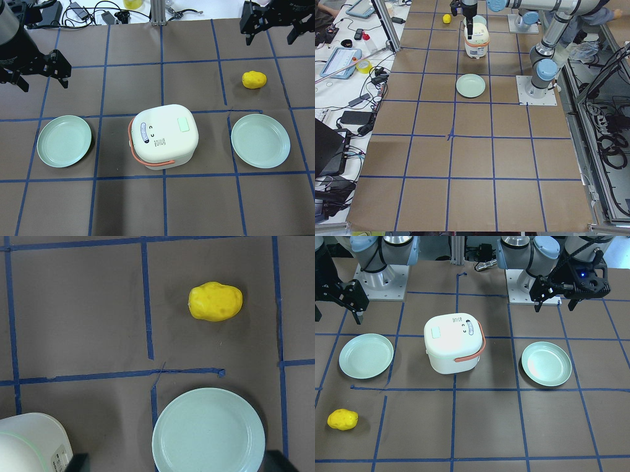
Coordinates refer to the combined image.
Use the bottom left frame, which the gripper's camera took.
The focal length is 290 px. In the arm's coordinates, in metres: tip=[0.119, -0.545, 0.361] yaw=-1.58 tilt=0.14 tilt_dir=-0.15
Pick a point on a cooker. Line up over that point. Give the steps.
Cooker: pixel (6, 459)
Spot straight below the gripper: (157, 392)
Offset right in the image: about -0.187 m
Offset up in the image: about -0.060 m
Image right, in the arm's axes = (cos(yaw), sin(yaw)) = (cos(-1.58), sin(-1.58)) = (-0.009, -1.000)
Image up, in the arm's axes = (-sin(yaw), cos(yaw)) = (1.000, -0.009)
Move = offset right * image right + offset up * image up = -0.187 * (-0.009, -1.000) + (-0.060) * (1.000, -0.009) = (-0.058, 0.188) m
New position = tip + move = (0.119, -0.545) + (-0.058, 0.188) = (0.061, -0.357) m
Distance to move = sqrt((-0.058)^2 + 0.188^2) = 0.197 m
Lined up before moving (within 0.02 m)? 0.197 >= 0.02, so no
